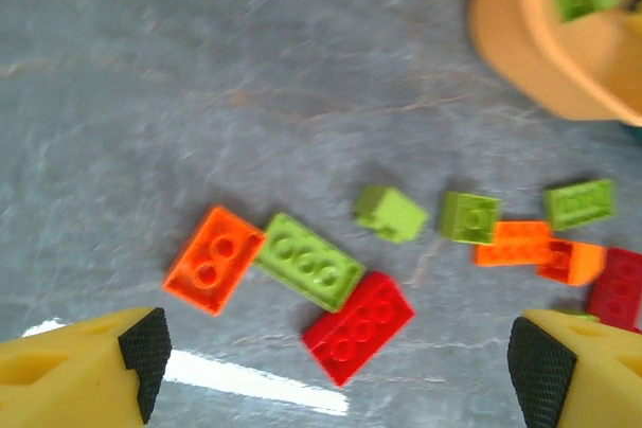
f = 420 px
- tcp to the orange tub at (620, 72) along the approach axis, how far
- ~26.4 centimetres
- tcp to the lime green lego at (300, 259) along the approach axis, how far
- ~12.6 centimetres
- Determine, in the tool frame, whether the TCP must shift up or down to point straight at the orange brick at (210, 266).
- down
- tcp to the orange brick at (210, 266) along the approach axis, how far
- ~10.2 centimetres
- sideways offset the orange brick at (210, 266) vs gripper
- 6.6 centimetres to the left
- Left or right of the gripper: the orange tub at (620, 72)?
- right
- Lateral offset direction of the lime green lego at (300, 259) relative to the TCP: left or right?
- left
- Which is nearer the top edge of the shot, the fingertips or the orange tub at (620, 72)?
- the orange tub at (620, 72)
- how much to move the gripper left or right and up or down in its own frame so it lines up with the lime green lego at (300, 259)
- 2.2 centimetres to the left and 7.6 centimetres down
